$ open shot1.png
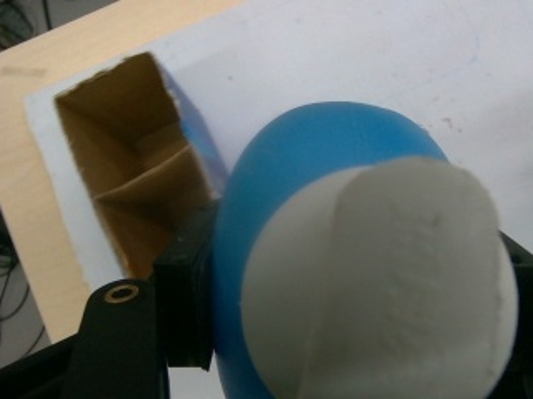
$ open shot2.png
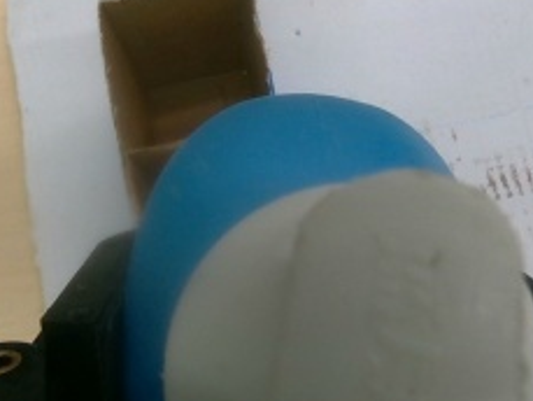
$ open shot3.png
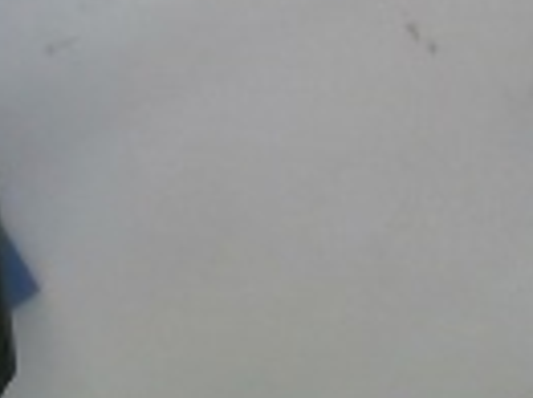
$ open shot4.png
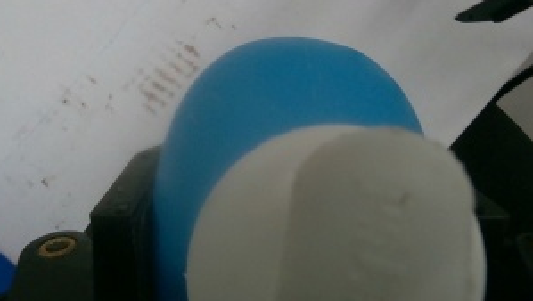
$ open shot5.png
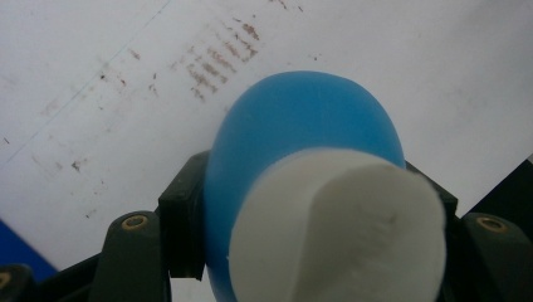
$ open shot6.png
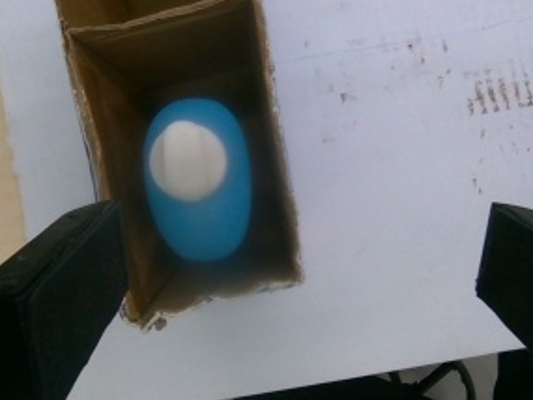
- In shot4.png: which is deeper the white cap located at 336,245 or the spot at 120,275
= spot at 120,275
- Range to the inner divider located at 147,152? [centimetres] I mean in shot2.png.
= 30.8
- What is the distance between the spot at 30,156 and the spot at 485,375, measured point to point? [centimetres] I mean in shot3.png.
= 20.5
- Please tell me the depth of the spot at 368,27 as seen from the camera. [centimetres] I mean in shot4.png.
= 36.7
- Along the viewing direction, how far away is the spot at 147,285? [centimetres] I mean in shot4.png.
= 7.8
